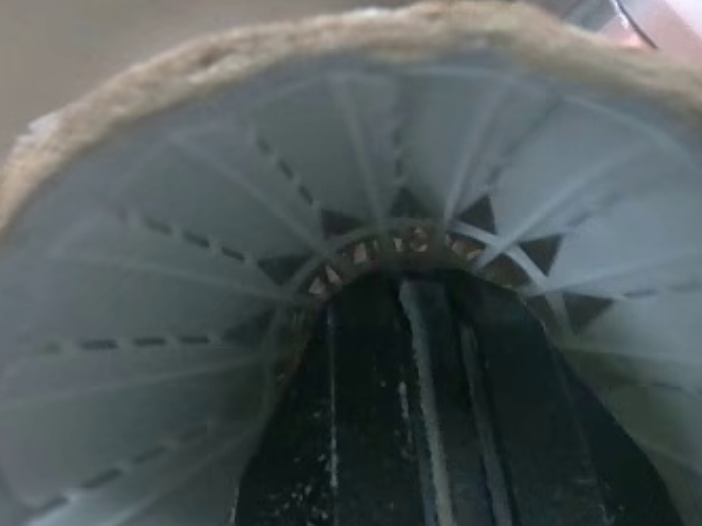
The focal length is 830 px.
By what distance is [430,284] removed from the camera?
3.26 inches

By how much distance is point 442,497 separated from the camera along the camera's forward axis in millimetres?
62

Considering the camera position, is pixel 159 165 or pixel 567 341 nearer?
pixel 159 165

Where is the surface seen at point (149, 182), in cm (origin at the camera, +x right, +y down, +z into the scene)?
(-1.6, -0.6, 6.4)

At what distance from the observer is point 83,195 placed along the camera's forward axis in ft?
0.20

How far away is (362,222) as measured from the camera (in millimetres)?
86

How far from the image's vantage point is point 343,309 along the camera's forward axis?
0.08 meters

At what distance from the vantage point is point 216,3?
0.20 m

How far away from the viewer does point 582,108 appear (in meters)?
0.06

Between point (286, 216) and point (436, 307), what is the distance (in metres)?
0.02

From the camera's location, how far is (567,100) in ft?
0.20

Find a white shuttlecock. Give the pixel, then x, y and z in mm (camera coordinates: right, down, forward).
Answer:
[163,419], at (-19, 15, 82)

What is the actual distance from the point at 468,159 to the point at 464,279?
1.4 cm

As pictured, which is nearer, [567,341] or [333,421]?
[333,421]

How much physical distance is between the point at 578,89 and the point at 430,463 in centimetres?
3.0

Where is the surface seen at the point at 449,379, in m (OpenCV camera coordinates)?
(0.008, 0.010, 0.071)
